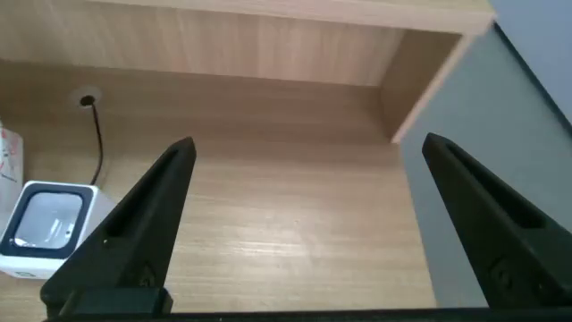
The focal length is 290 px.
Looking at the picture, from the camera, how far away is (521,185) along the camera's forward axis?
144.2 cm

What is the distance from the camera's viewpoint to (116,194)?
416mm

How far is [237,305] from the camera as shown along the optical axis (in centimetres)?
36.8

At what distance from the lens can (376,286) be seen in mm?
406

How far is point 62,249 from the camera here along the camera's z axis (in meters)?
0.346

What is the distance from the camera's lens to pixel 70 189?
377 mm

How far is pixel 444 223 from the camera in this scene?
1.277 meters

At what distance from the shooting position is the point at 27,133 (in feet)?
1.474
